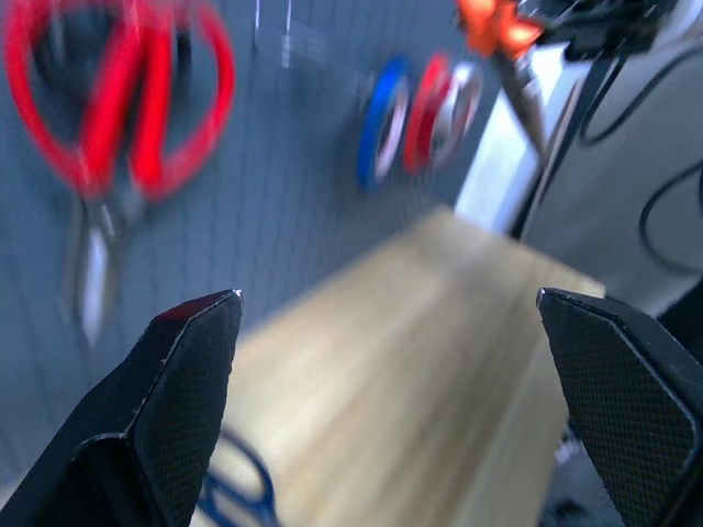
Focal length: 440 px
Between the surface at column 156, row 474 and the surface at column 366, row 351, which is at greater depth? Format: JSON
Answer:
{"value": "surface at column 366, row 351"}
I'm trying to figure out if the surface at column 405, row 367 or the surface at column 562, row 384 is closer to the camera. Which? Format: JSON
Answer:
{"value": "surface at column 562, row 384"}
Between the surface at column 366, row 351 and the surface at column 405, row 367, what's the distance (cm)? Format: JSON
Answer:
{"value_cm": 4.0}
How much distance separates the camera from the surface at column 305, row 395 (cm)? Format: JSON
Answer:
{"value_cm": 36.4}
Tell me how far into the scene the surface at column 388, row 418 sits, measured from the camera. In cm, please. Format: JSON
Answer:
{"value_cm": 36.4}
